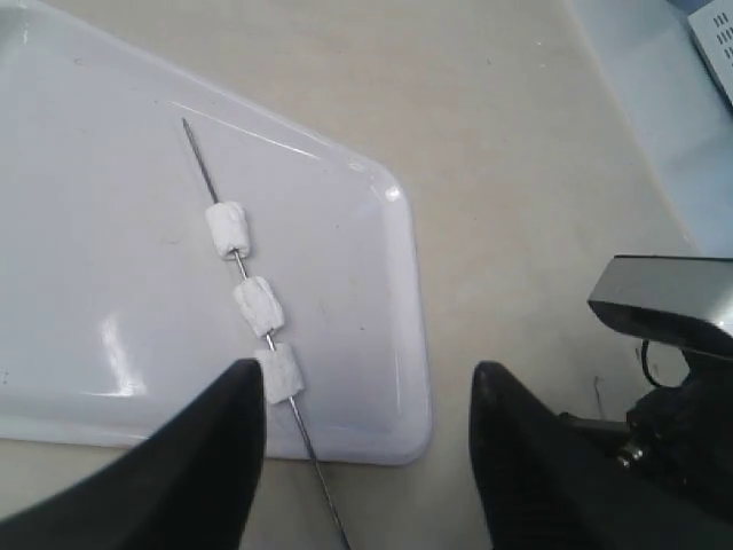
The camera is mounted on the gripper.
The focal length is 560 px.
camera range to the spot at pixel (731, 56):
133 cm
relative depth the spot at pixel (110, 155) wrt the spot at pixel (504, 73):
-35 cm
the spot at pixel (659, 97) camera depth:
99 cm
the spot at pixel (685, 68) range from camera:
125 cm
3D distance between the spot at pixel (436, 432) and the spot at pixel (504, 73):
43 cm
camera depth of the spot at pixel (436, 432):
33 cm
